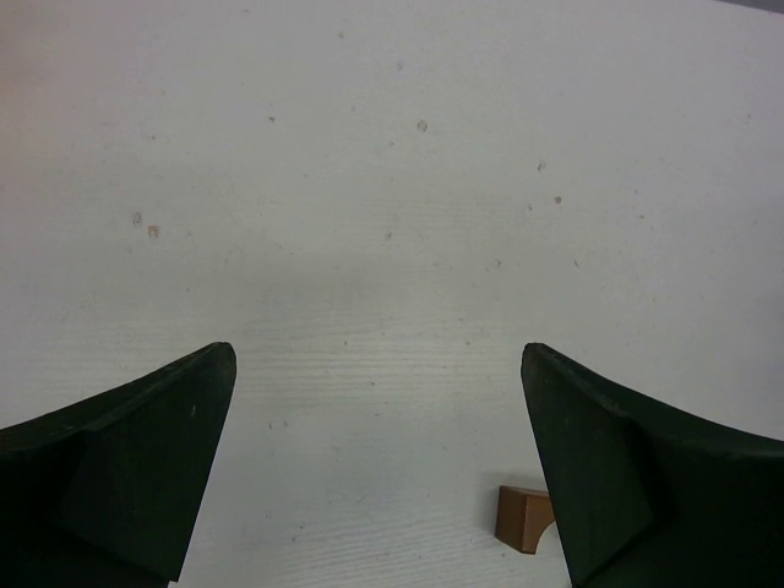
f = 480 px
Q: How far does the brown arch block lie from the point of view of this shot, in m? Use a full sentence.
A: Measured from the camera, the brown arch block is 0.25 meters away.
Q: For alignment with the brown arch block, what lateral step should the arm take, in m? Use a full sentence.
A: The horizontal offset in the image from the tool tip to the brown arch block is 0.08 meters right.
